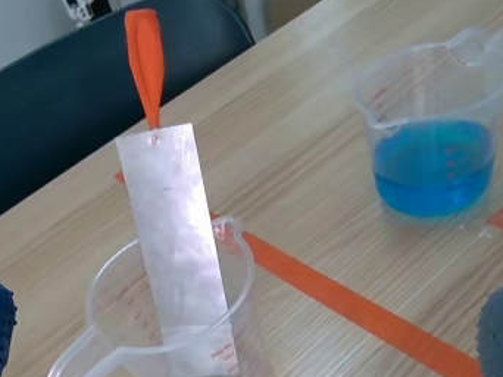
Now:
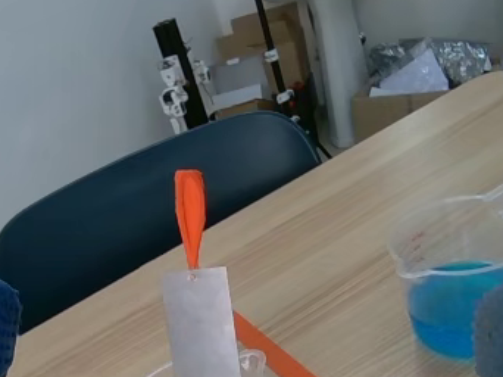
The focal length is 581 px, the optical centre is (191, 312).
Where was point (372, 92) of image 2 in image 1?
out of view
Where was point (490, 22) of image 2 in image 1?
out of view
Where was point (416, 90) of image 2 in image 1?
out of view
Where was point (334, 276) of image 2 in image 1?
[287, 152]
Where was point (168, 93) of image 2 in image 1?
out of view
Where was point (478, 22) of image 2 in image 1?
out of view
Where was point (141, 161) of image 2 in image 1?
[61, 50]
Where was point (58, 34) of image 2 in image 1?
out of view
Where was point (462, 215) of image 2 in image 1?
[424, 66]
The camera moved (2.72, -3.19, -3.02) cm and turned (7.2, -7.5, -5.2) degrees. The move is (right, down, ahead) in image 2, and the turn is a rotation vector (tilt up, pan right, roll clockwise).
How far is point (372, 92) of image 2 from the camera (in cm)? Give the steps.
In image 1: out of view, so can't triangulate
Estimated depth ~ 211.5 cm
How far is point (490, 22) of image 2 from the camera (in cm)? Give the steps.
In image 1: out of view, so can't triangulate
Estimated depth ~ 221.3 cm
